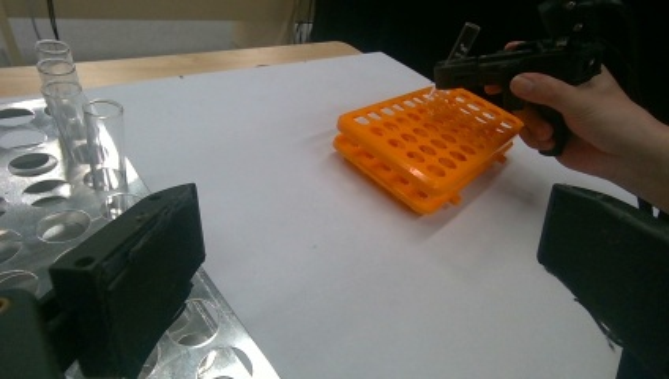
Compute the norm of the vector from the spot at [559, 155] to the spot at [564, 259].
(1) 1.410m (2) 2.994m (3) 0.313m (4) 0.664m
(3) 0.313m
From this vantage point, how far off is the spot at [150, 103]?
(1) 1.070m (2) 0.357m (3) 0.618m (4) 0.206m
(2) 0.357m
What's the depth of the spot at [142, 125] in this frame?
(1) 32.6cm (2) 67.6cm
(1) 32.6cm
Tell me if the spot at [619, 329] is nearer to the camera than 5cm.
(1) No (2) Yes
(1) No
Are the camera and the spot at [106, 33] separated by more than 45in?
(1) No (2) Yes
(2) Yes
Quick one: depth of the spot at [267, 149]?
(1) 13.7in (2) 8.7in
(1) 13.7in
